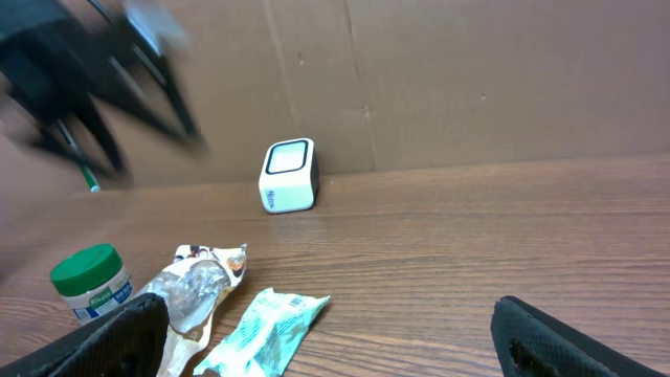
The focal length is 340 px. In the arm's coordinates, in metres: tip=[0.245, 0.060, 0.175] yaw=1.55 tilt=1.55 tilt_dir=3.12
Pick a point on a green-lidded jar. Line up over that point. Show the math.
Green-lidded jar: pixel (91, 283)
Spot straight below the gripper: below the image
Offset right in the image ≈ -0.296 m
Offset up in the image ≈ 0.215 m
Image right, in the arm's axes = (cos(yaw), sin(yaw)) = (cos(1.55), sin(1.55)) = (0.021, 1.000)
Image up, in the arm's axes = (-sin(yaw), cos(yaw)) = (-1.000, 0.021)
Move = offset right × image right + offset up × image up = -0.296 × (0.021, 1.000) + 0.215 × (-1.000, 0.021) = (-0.221, -0.291) m
New position = tip + move = (0.245, 0.060) + (-0.221, -0.291) = (0.024, -0.231) m
Distance to move = √((-0.221)² + (-0.291)²) = 0.365 m
Lined up before moving (within 0.02 m)? 0.365 ≥ 0.02, so no
